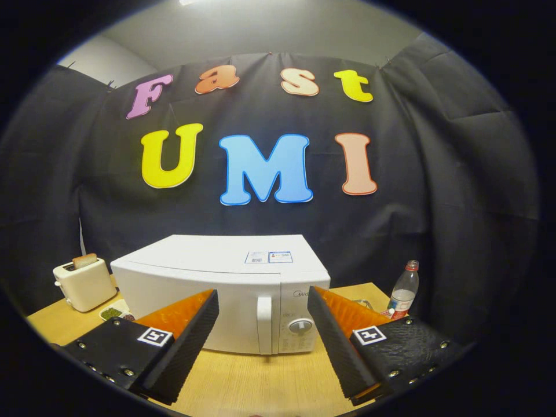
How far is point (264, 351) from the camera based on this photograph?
252 mm

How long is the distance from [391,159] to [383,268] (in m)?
0.51

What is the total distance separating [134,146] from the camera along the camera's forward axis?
0.66m

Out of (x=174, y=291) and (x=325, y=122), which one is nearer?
(x=174, y=291)

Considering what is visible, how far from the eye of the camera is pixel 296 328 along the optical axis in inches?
9.60

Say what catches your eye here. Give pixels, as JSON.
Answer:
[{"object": "wooden table", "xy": [248, 382]}, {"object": "cream toaster", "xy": [83, 284]}]

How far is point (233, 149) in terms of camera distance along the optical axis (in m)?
0.68

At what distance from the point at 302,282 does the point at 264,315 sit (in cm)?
7.8

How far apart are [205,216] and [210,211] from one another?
0.03 m

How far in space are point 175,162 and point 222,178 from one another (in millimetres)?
227

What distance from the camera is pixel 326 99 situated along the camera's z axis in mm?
703

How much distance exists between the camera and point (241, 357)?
0.26m

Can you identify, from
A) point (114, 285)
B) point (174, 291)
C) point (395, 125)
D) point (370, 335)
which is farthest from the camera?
point (395, 125)

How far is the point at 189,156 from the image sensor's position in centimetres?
68.3

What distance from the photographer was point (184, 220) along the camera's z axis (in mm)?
682

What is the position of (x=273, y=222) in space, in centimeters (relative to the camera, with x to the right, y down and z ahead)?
(-1.6, 6.0, 69.4)

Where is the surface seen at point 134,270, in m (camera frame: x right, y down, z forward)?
(-0.241, 0.119, 0.234)
